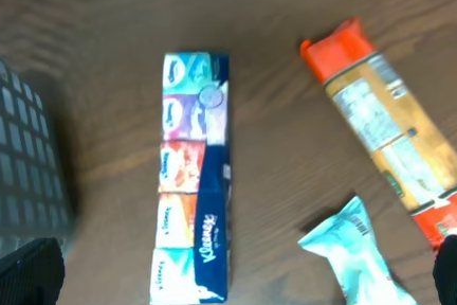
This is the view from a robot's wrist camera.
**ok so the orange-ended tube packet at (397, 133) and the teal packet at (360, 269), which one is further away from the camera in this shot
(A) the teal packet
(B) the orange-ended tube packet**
B

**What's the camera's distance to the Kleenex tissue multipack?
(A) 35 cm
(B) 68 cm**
A

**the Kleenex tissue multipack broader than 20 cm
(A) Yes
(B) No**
B

